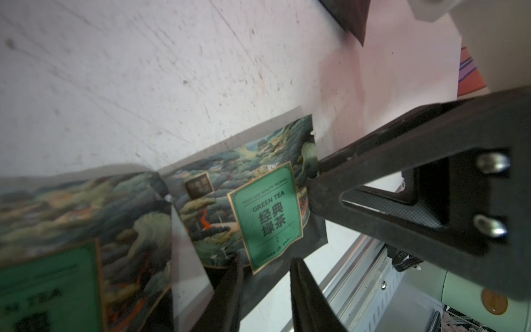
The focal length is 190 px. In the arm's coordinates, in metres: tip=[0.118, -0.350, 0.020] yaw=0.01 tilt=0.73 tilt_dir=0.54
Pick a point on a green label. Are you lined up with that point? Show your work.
Green label: at (267, 224)
Spot straight below the gripper: (257, 260)
Gap right in the picture ≈ 0.006 m
Gap up in the picture ≈ 0.018 m
Picture right, in the arm's axes = (cos(yaw), sin(yaw)) = (cos(0.01), sin(0.01)) = (1.000, 0.010)
Picture up, in the arm's axes = (-sin(yaw), cos(yaw)) = (-0.010, 1.000)
Move = gap right × picture right + gap up × picture up = 0.006 × (1.000, 0.010) + 0.018 × (-0.010, 1.000) = (0.006, 0.018) m
Goal = tip + move = (0.118, -0.350) + (0.006, 0.018) = (0.124, -0.332) m
Length of the move = √(0.006² + 0.018²) = 0.019 m
Lined up (within 0.02 m)? 0.019 < 0.02, so yes
